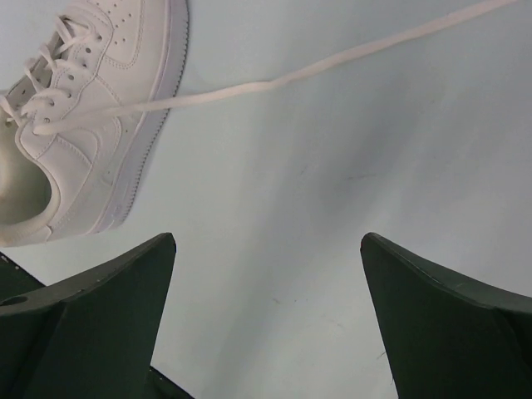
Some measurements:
If the photo is trimmed a little at a time from the bottom, which of the sneaker sole at column 135, row 165 or the shoe at column 115, row 53 gets cut off first?
=> the sneaker sole
When listing objects in order starting from the image's right edge, does the sneaker sole at column 135, row 165 come after or before the gripper?
=> after
If the image were rotated by four quarter turns, would the shoe at column 115, row 53 sit on the left or right?
=> left
Which direction, left or right, would the sneaker sole at column 135, row 165 travel in this view if relocated farther from the gripper on the same side?
=> left
